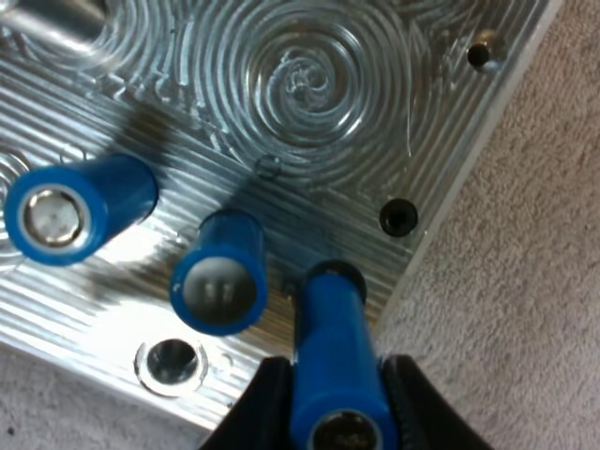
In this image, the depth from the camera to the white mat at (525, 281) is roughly 22.5 centimeters.
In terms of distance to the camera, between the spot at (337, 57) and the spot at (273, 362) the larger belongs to the spot at (337, 57).
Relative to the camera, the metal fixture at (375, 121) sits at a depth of 15.1 centimeters.
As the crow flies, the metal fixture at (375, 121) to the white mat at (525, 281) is 11.1 centimeters.
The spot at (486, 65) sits 15.1 centimeters from the camera.
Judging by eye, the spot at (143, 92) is 14.4 centimeters from the camera.
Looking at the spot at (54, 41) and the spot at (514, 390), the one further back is the spot at (514, 390).
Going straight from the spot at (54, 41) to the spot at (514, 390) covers 20.5 centimeters.
